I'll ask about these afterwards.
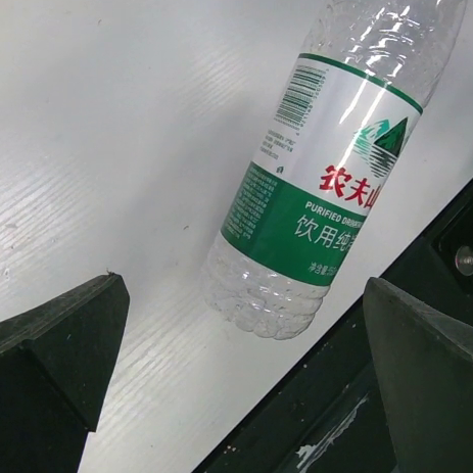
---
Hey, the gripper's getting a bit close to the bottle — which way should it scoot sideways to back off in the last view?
Left.
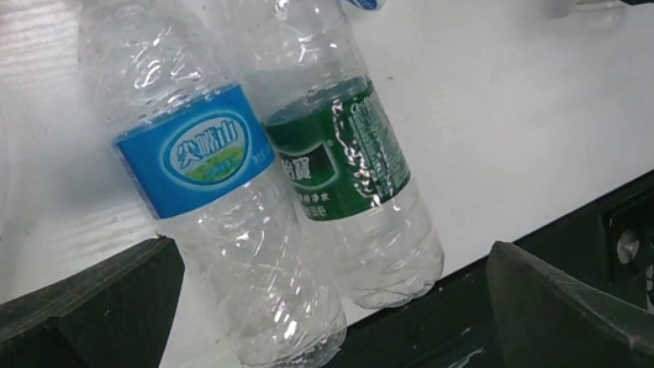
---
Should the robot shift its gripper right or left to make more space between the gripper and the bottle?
Right.
